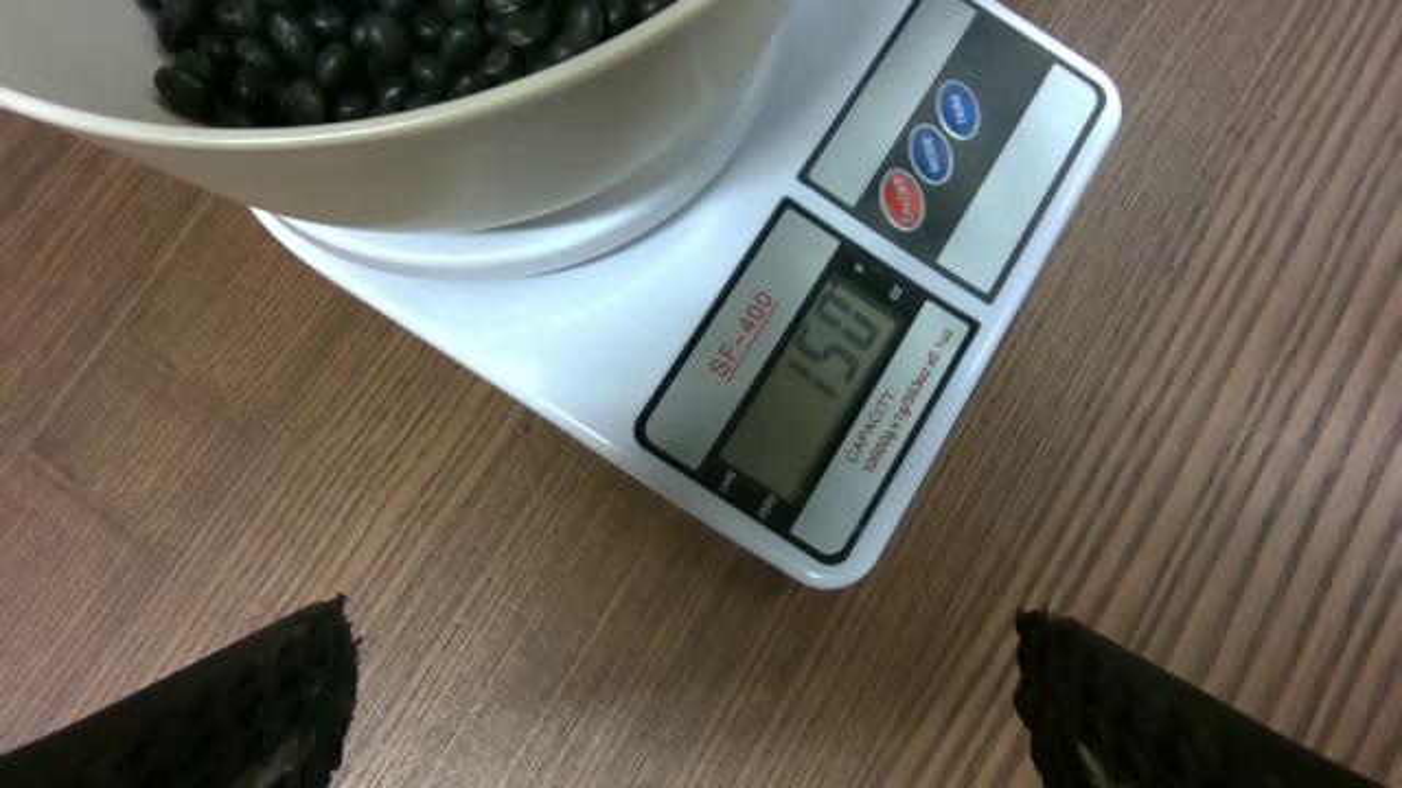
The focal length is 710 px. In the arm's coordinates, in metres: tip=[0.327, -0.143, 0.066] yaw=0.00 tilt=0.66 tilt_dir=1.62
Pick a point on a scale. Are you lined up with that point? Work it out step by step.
Scale: at (989, 178)
Where the gripper would land if it went straight down: (712, 602)
Offset right in the image ≈ 0.068 m
Offset up in the image ≈ 0.102 m
Image right, in the arm's axes = (cos(yaw), sin(yaw)) = (cos(0.00), sin(0.00)) = (1.000, 0.000)
Image up, in the arm's axes = (-sin(yaw), cos(yaw)) = (0.000, 1.000)
Move = offset right · image right + offset up · image up = 0.068 · (1.000, 0.000) + 0.102 · (0.000, 1.000) = (0.068, 0.102) m
Goal = tip + move = (0.327, -0.143) + (0.068, 0.102) = (0.395, -0.041) m
Distance to move = √(0.068² + 0.102²) = 0.123 m
Lined up (within 0.02 m)? 0.123 ≥ 0.02, so no
